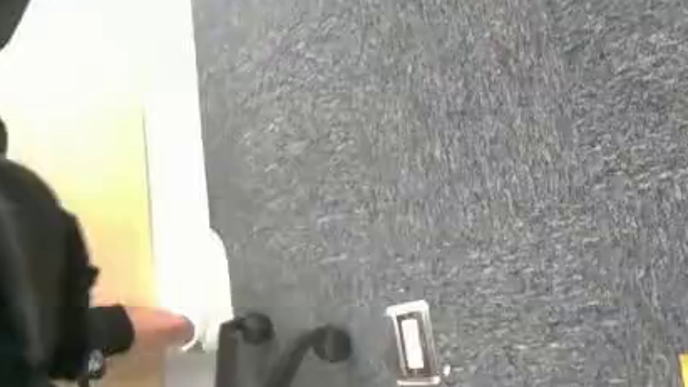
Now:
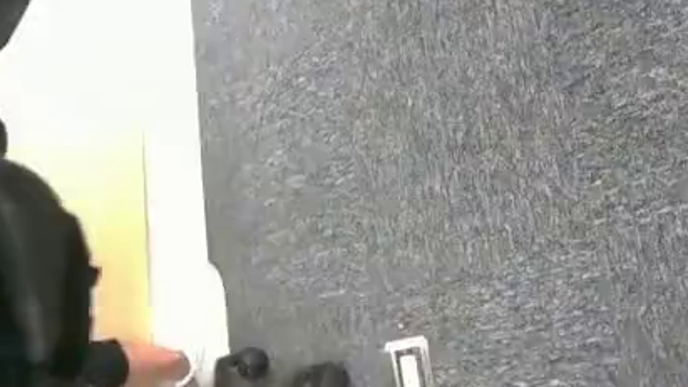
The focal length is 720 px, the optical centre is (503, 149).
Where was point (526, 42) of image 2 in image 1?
[525, 7]
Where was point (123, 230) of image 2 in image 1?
[124, 198]
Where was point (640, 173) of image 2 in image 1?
[640, 138]
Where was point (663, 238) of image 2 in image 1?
[662, 203]
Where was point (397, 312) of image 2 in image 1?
[398, 277]
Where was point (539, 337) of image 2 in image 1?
[539, 301]
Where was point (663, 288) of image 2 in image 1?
[662, 253]
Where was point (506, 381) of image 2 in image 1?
[506, 343]
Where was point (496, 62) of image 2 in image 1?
[495, 28]
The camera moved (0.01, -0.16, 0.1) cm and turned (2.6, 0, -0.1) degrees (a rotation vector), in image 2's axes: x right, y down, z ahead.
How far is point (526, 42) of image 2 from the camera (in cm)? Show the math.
Same point in image 1: (525, 7)
Lens distortion: small
Corrected for the turn = (525, 7) rotated by (-2.6, 0, 0.1) degrees = (525, 41)
Shift in x = 525 - 526 = -1 px, too small to triangulate
Estimated depth ≈ 75.6 cm
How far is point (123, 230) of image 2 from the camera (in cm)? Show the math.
Same point in image 1: (124, 198)
Lens distortion: small
Corrected for the turn = (124, 198) rotated by (-2.6, 0, 0.1) degrees = (122, 230)
Shift in x = 122 - 123 = -1 px, too small to triangulate
Estimated depth ≈ 140.6 cm
